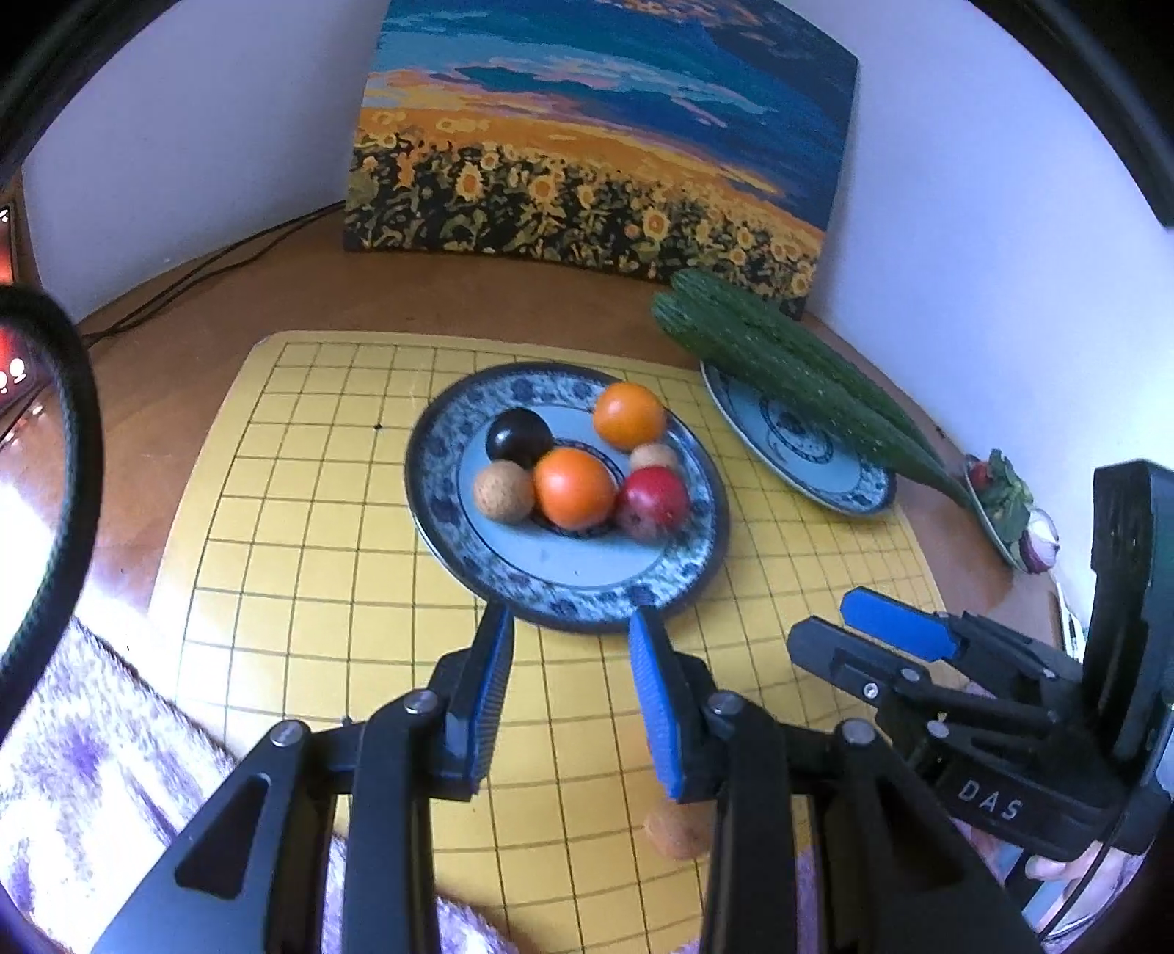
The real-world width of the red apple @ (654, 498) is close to 31 millimetres.
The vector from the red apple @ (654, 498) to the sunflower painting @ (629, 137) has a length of 339 millimetres.
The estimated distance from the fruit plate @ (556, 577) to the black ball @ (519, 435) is 60 millimetres.
